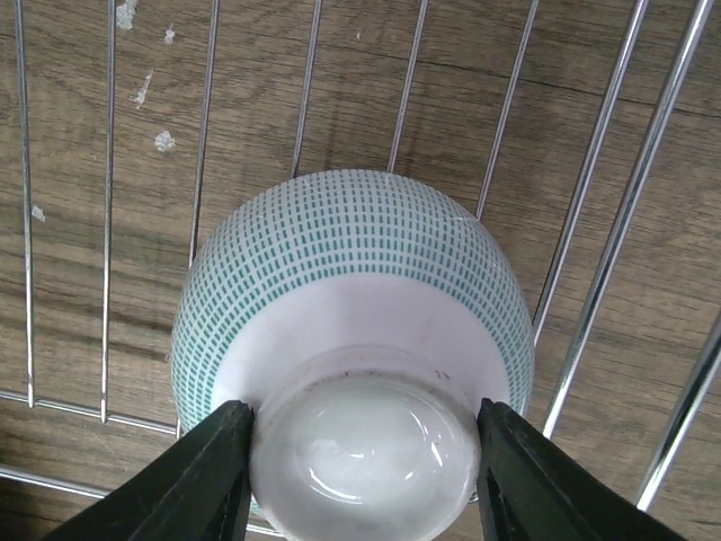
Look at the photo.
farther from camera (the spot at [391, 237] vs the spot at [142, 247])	spot at [142, 247]
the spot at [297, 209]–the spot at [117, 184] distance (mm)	105
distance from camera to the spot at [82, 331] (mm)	189
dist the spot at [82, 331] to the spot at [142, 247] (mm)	50
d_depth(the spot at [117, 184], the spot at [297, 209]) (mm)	65
